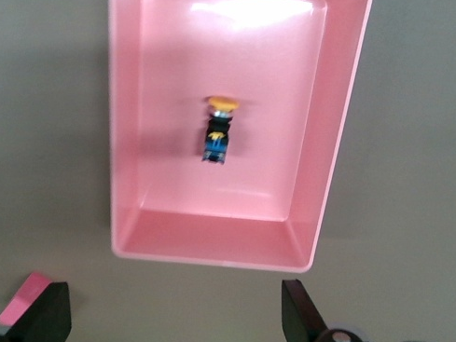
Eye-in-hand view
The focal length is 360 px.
Question: Could you tell me the side and height adjustment to line the gripper up with the pink bin at x=267, y=41? (in m) Leave out the unit. Count right and down as positive.
Answer: (0.095, -0.165)

Question: How far into the scene is the pink bin at x=267, y=41, counting from the camera? (in m) Leave out the unit.
Answer: 0.435

